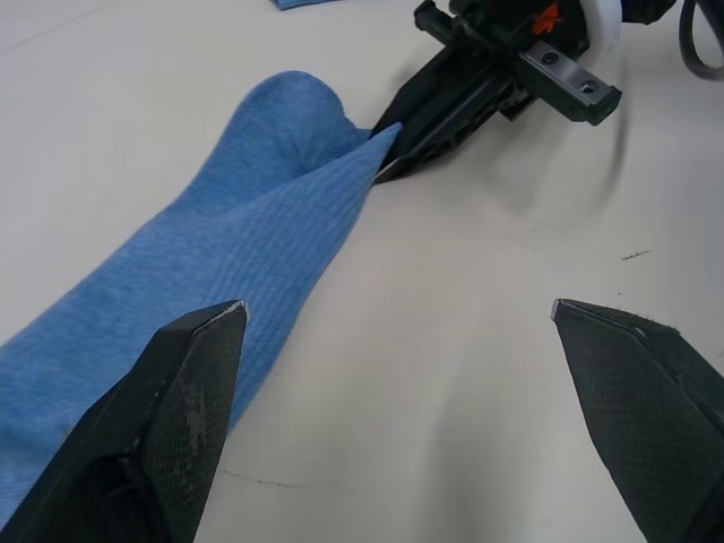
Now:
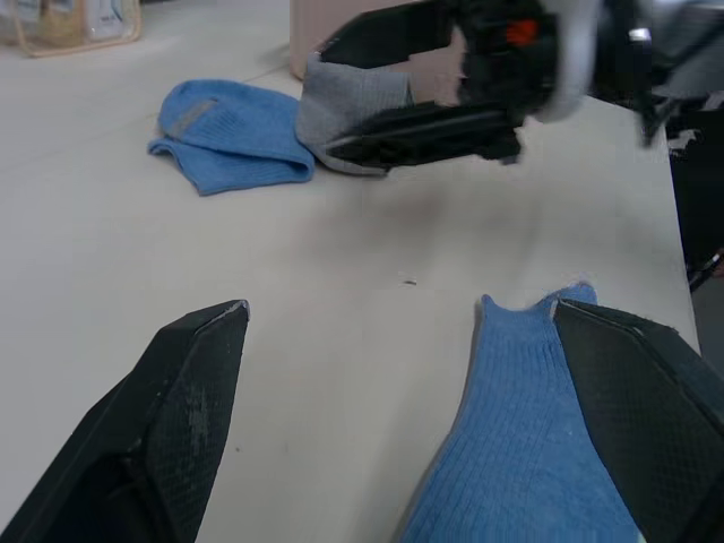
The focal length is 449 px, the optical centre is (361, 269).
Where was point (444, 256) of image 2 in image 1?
hidden
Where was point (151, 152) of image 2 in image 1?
out of view
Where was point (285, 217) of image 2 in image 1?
[349, 27]
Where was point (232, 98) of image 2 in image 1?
out of view
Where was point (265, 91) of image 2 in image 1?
out of view
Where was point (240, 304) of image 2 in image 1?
on the gripper
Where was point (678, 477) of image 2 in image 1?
on the gripper
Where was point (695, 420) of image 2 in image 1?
on the gripper
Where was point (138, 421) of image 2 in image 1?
on the gripper
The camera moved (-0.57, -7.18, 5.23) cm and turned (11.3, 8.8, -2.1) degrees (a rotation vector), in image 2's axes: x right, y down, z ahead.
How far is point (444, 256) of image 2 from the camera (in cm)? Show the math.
In image 1: hidden, so can't triangulate
Estimated depth ≈ 26.7 cm
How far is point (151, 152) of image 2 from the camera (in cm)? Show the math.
In image 1: out of view, so can't triangulate
Estimated depth ≈ 29.2 cm
